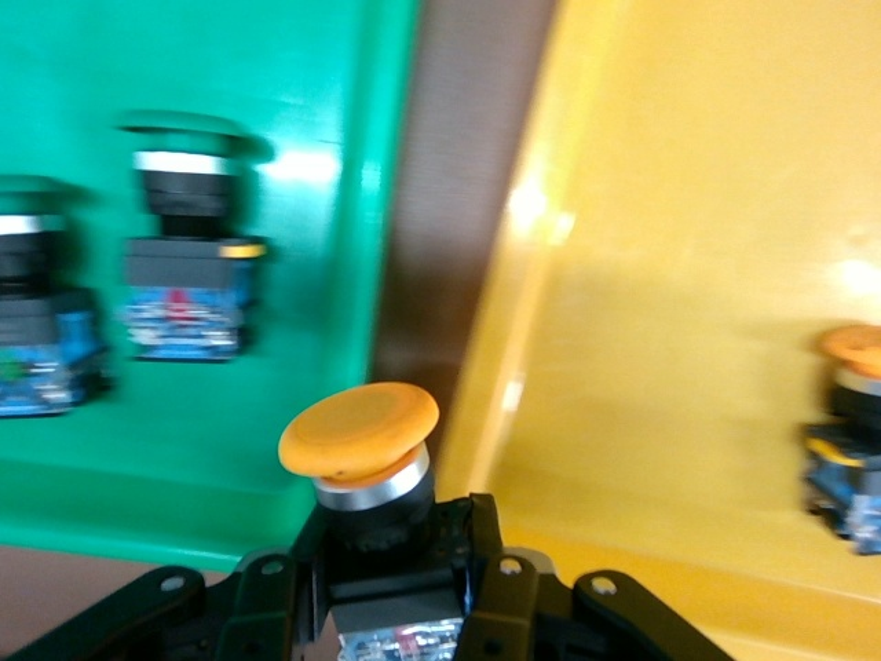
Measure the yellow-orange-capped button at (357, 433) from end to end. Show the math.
True span: about 3.9 cm
Opposite edges: (280, 456), (438, 411)
Apparent span = sqrt((438 - 280)^2 + (456 - 411)^2) = 164 px
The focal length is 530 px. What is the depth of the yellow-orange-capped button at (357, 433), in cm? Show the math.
Depth = focal length * true span / apparent span = 530 * 3.9 / 164 = 12.6 cm
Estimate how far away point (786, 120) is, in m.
0.19
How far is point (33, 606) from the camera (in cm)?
21.8
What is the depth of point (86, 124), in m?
0.18
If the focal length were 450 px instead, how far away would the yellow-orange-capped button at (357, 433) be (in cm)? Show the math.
Depth = focal length * true span / apparent span = 450 * 3.9 / 164 = 10.7 cm
